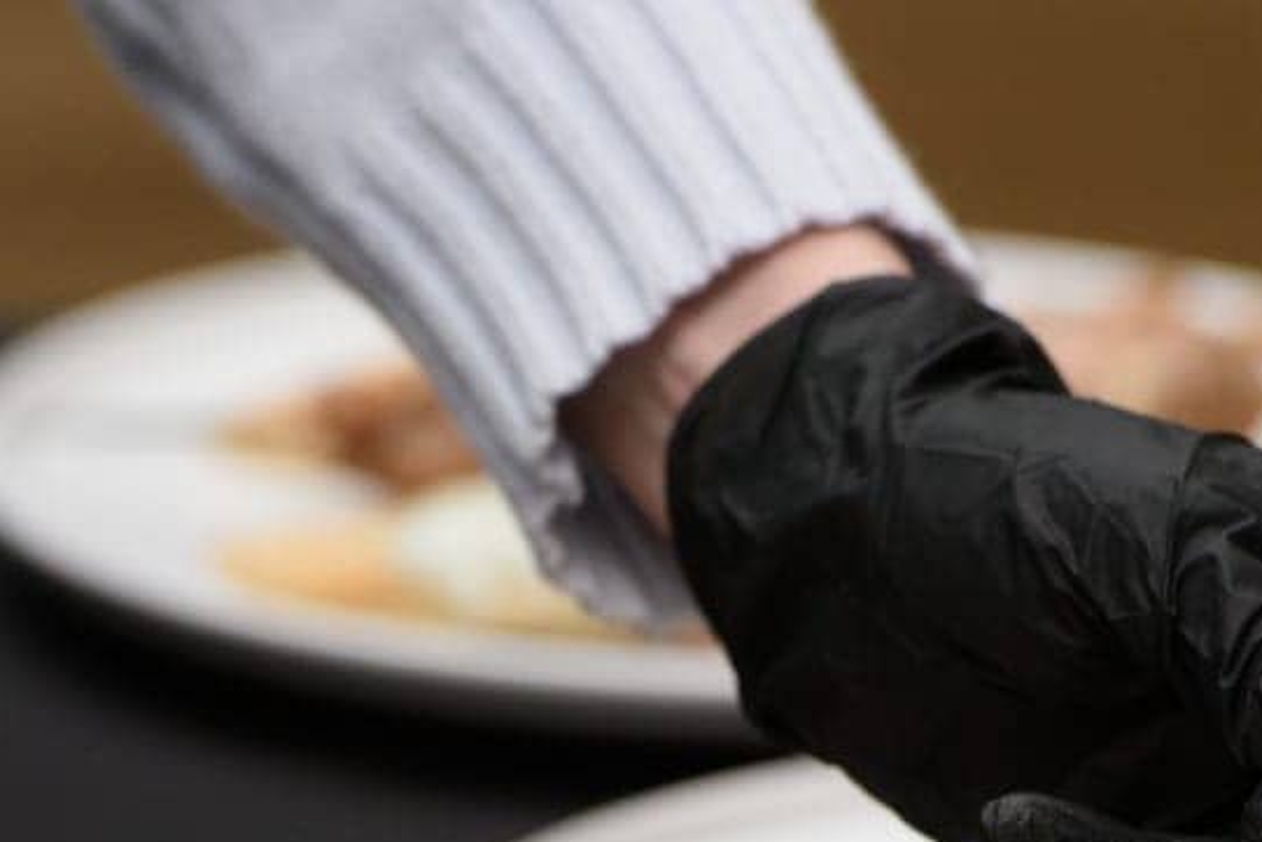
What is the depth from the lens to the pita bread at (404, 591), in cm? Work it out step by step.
Edge pixels: (224, 568), (626, 628)
Actual span across the line of sight: about 7.8 cm
Span in pixels = sqrt((626 - 224)^2 + (628 - 568)^2) = 406 px
Focal length: about 9600 px
Depth = focal length * actual span / span in pixels = 9600 * 7.8 / 406 = 184.4 cm
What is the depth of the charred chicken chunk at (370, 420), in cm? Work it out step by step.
Edge pixels: (229, 443), (422, 375)
Actual span across the line of sight: about 4.2 cm
Span in pixels = sqrt((422 - 229)^2 + (443 - 375)^2) = 205 px
Depth = focal length * actual span / span in pixels = 9600 * 4.2 / 205 = 196.7 cm
